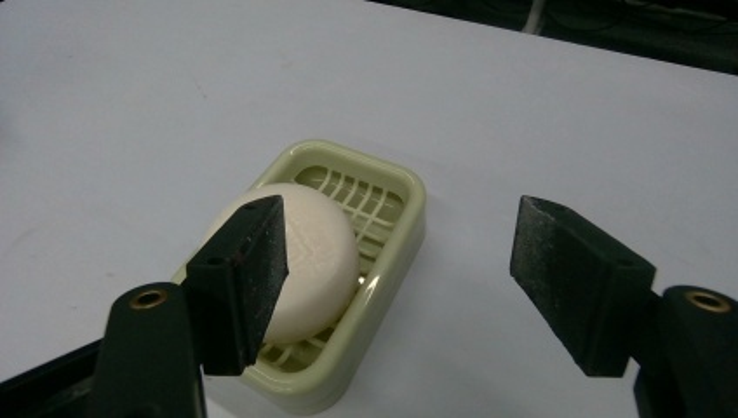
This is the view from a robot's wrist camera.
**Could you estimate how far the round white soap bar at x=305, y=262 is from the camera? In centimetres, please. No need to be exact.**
14 centimetres

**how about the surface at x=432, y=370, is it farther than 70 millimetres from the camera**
yes

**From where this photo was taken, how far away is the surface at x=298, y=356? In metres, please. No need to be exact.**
0.15 metres

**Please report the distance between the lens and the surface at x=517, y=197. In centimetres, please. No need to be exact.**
22 centimetres

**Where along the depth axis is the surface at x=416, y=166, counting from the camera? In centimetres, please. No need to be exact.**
24 centimetres

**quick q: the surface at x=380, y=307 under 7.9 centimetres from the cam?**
no

